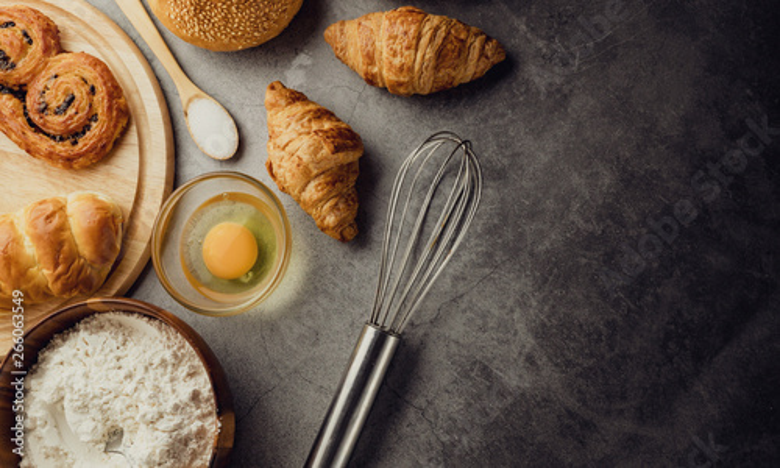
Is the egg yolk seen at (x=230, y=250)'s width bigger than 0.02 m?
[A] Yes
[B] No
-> A
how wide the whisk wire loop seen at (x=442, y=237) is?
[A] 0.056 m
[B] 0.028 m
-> A
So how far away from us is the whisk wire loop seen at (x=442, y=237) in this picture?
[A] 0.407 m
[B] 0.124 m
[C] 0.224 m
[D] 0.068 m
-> A
